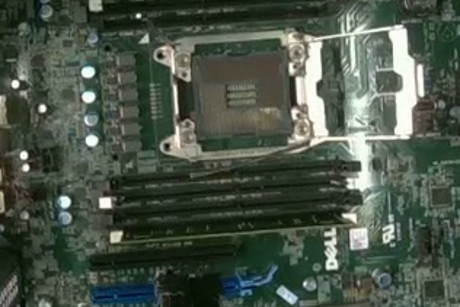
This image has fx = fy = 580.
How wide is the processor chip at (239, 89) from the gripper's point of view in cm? 5.9cm.
